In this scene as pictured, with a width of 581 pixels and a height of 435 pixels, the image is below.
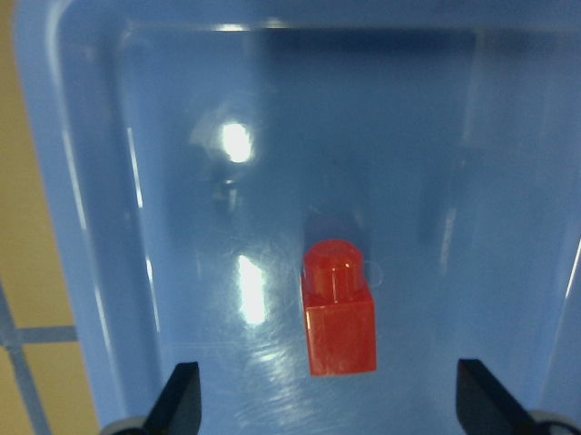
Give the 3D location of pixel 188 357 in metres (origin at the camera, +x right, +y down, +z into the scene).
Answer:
(-0.059, 0.079, 0.239)

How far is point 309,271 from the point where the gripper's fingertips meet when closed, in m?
0.050

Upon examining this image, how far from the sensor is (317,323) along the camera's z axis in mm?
192

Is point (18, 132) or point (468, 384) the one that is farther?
point (18, 132)

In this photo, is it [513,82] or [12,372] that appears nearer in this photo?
[513,82]

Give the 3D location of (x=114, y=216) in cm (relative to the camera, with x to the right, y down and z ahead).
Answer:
(-8.4, -0.1, 19.8)

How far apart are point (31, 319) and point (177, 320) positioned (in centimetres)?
8.1

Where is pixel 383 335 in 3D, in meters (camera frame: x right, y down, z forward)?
(0.051, 0.066, 0.239)

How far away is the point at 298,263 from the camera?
221mm

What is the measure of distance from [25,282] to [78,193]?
0.078m

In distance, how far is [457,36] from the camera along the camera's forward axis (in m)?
0.184

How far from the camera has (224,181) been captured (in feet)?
0.673

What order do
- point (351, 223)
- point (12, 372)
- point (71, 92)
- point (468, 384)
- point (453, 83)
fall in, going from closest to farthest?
point (468, 384) → point (71, 92) → point (453, 83) → point (351, 223) → point (12, 372)

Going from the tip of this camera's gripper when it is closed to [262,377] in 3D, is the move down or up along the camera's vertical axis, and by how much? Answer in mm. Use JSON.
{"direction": "down", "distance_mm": 35}

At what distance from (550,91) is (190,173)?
174 mm

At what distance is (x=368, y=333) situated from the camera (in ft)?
0.633

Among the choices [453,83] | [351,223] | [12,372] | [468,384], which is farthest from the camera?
[12,372]

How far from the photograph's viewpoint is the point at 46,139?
17.9 cm

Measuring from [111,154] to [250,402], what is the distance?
16.2 cm

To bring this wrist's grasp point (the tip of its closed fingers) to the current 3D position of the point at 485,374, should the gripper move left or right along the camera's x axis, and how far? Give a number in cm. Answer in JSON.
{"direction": "right", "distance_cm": 4.7}

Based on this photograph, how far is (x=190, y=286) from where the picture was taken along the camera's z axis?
0.224 metres

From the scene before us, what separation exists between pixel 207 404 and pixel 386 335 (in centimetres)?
11.4

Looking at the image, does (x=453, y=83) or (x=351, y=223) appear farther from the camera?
(x=351, y=223)

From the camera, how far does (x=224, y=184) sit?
0.206m

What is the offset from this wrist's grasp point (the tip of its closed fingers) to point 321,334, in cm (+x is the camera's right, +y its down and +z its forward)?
(0.1, -0.4, 3.3)

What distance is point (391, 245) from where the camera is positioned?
0.220 m

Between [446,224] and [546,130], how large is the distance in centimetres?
6.4
